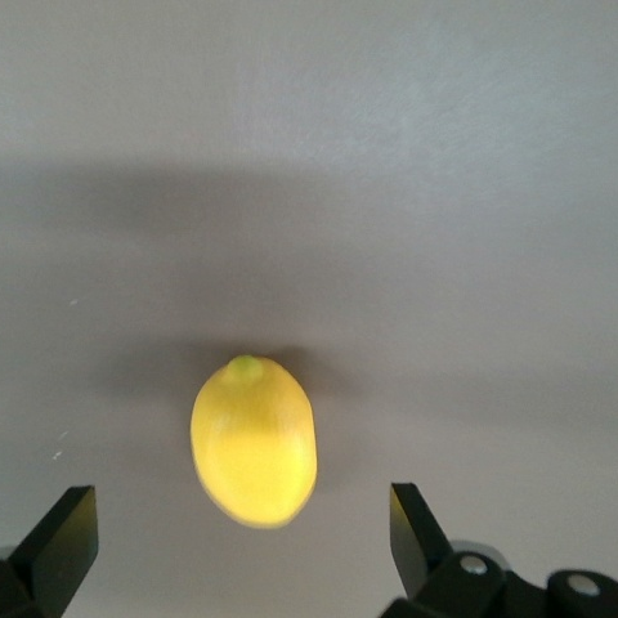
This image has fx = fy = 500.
(1) Is the lemon less than 1 in from the gripper's fingertips? Return a boolean.
Solution: False
